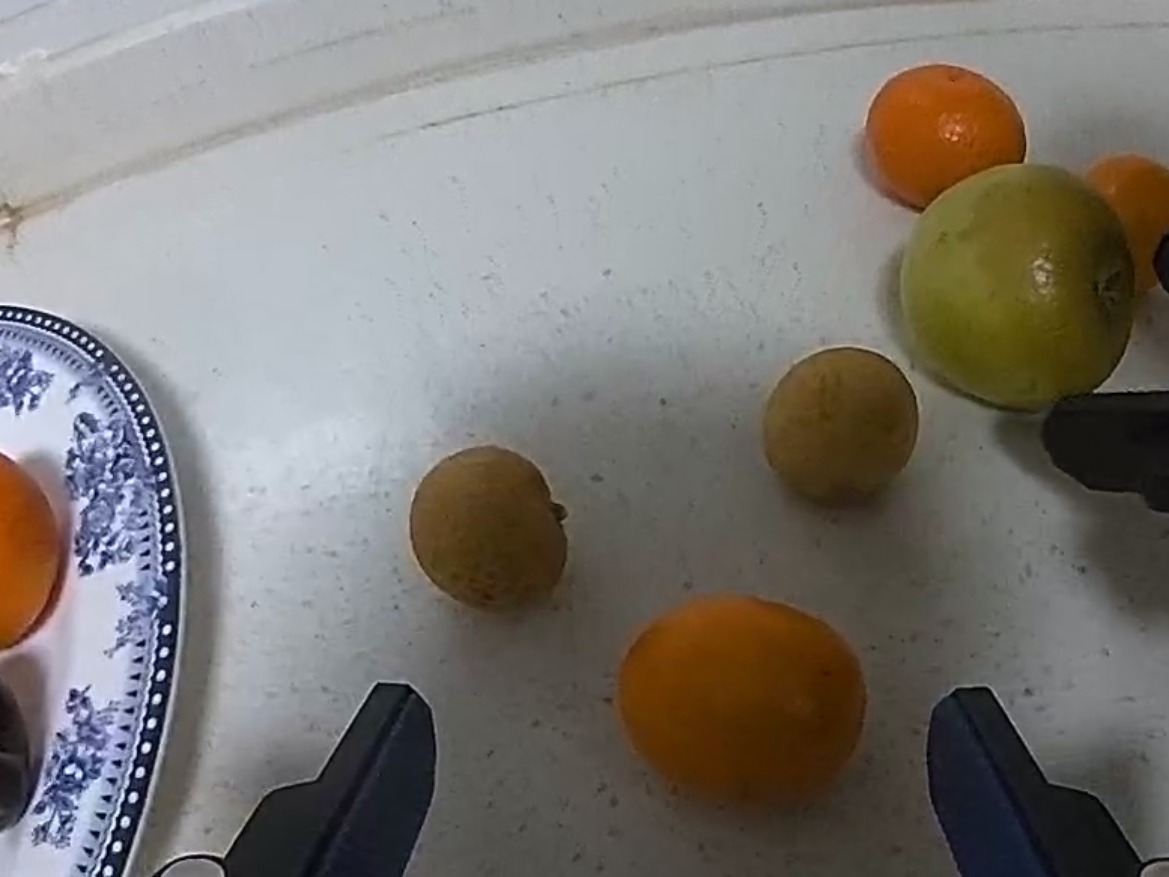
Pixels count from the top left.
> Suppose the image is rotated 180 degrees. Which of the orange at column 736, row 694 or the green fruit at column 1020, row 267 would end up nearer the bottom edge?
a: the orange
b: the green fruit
b
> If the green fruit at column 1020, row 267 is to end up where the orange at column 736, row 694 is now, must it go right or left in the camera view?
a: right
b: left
b
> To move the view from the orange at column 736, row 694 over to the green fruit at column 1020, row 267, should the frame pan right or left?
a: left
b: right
b
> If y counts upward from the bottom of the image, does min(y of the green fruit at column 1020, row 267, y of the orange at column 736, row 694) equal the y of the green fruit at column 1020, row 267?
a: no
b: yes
a
